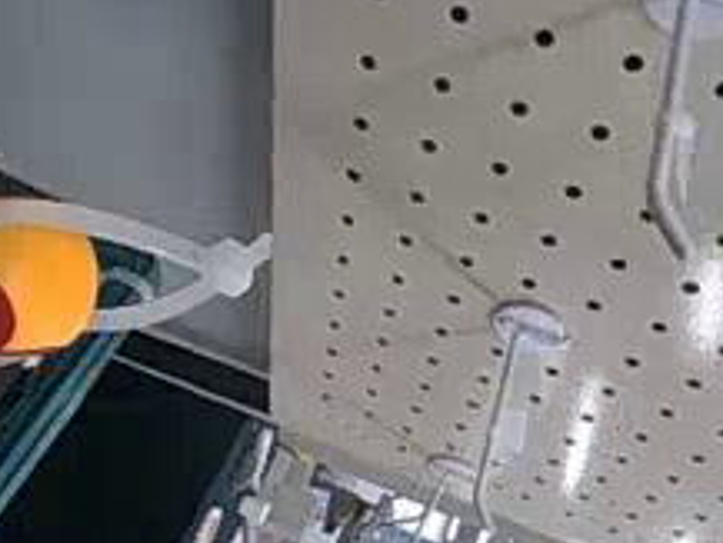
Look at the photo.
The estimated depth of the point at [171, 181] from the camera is 0.416 metres.
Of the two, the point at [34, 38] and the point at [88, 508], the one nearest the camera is the point at [34, 38].
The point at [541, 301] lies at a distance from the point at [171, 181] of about 0.219 metres.
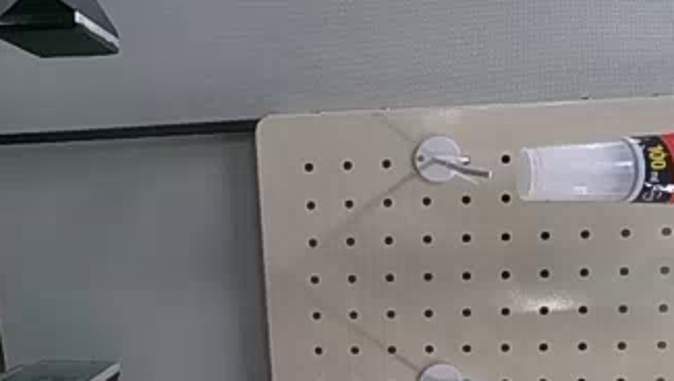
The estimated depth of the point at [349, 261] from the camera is 0.341 metres.
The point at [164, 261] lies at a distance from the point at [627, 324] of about 0.370 metres.
